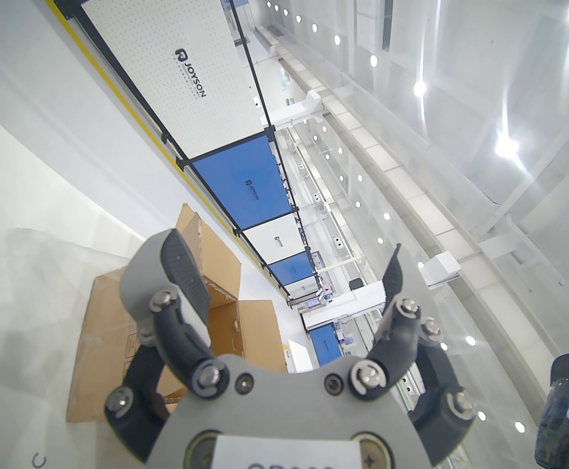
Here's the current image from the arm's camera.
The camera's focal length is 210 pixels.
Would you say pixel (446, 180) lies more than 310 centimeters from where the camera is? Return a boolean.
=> true
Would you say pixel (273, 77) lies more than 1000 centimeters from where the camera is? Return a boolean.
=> false
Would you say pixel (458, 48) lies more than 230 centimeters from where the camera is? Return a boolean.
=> true
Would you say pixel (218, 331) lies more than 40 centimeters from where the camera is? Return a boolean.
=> true
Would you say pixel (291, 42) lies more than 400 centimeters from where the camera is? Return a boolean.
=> true
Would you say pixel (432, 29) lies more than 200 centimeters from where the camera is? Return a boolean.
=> true
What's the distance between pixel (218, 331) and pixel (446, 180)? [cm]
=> about 654 centimeters
